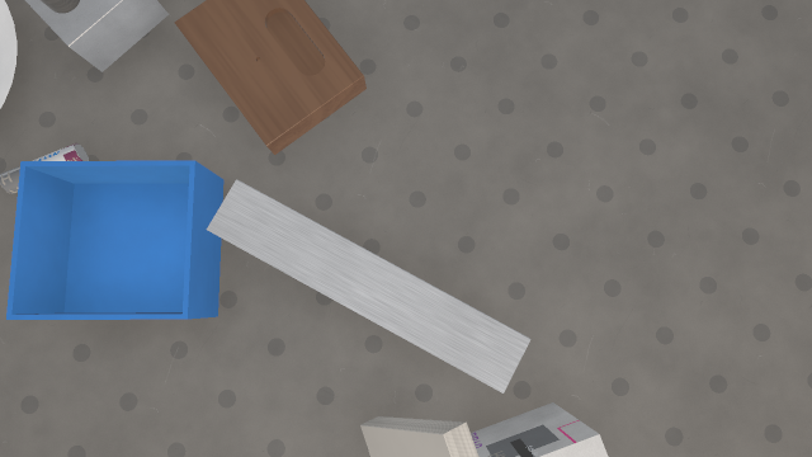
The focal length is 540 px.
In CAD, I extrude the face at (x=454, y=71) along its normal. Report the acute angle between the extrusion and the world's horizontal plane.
approximately 90 degrees
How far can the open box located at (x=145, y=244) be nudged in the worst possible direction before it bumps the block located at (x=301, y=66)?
approximately 4.6 cm
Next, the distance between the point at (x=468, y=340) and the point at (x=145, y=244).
approximately 28.8 cm
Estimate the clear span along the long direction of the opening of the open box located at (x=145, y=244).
approximately 11.9 cm
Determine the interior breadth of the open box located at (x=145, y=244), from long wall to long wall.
approximately 10.6 cm
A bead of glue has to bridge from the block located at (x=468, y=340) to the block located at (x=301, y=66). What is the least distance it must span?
approximately 5.2 cm
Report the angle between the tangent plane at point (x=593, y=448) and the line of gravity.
approximately 90 degrees
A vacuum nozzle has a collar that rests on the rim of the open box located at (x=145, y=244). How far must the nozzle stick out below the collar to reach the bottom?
approximately 5.9 cm
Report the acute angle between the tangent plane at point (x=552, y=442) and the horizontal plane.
approximately 90 degrees
